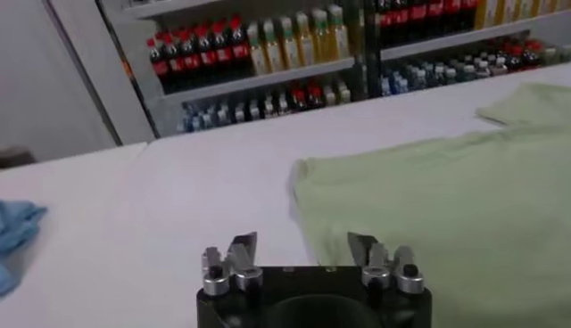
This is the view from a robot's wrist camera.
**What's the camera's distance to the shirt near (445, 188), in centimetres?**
approx. 36.7 centimetres

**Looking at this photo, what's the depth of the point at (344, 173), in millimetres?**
approx. 429 millimetres

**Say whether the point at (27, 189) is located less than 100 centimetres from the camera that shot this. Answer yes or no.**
yes

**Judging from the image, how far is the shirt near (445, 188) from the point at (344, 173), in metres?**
approx. 0.132 metres

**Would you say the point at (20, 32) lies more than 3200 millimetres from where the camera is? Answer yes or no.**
no

